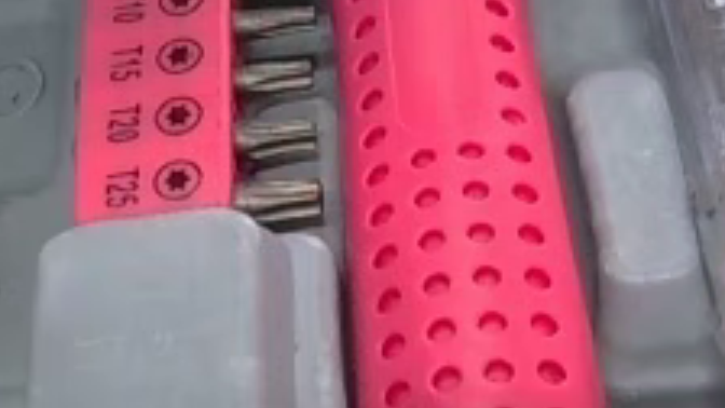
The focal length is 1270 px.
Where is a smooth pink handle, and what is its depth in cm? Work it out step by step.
Location: (474, 325)
Edge pixels: (344, 148), (548, 130)
Size in the image = √((548 - 344)² + (148 - 130)²) = 205 px
Physical size ≈ 1.9 cm
Depth = focal length · physical size / size in the image = 1270 · 1.9 / 205 = 11.8 cm
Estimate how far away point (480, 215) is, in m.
0.12
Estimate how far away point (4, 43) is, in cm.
15.0
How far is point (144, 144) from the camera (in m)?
0.13
